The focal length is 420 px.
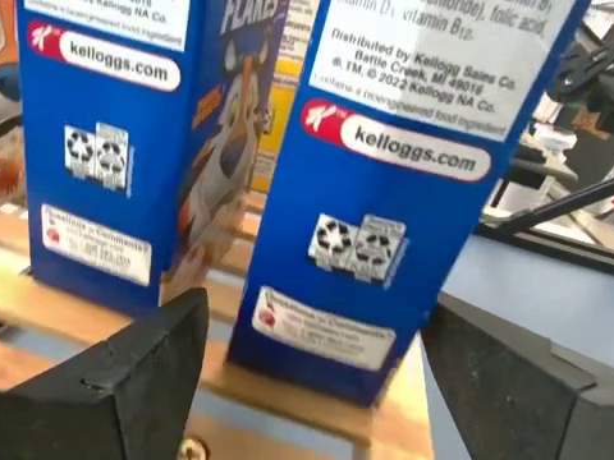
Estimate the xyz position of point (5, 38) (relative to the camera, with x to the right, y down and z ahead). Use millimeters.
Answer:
(-96, -61, 125)

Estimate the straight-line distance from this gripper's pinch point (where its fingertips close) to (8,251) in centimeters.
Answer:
9.6

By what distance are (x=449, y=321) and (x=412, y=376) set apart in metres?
0.04

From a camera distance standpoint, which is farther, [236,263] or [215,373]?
[236,263]

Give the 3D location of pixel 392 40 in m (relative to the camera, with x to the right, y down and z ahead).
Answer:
(0.013, -0.030, 0.066)

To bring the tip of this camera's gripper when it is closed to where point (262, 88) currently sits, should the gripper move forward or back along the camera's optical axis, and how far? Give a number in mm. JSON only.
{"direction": "forward", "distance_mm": 21}

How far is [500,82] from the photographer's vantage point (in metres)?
0.07

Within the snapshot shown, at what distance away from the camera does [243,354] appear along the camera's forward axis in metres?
0.10

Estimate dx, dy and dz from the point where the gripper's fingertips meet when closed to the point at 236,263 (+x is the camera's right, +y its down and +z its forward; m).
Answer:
(-0.027, -0.008, 0.034)

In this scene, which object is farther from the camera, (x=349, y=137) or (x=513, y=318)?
(x=513, y=318)

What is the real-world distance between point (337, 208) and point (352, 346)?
0.04 meters

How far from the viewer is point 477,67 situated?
68mm

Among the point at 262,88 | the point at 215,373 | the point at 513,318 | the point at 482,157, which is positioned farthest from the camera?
the point at 513,318

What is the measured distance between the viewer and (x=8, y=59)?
0.420ft

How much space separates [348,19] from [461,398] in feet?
0.25

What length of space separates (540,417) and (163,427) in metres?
0.06

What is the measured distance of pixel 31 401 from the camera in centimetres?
4.0

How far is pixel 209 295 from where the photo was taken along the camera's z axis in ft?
0.41

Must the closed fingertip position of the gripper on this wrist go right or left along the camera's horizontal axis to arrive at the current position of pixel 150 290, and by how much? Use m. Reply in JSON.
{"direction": "left", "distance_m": 0.041}

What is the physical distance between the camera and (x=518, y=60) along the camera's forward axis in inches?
2.64

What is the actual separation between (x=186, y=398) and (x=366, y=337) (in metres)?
0.04

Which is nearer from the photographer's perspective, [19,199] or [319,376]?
[319,376]

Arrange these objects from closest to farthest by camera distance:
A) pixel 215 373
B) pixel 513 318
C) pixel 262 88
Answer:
pixel 215 373
pixel 262 88
pixel 513 318

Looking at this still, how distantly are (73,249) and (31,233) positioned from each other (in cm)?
1.2

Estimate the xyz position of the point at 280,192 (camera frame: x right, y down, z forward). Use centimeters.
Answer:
(-0.5, -0.7, 8.3)

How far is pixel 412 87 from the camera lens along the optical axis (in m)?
0.07

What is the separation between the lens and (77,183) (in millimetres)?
88
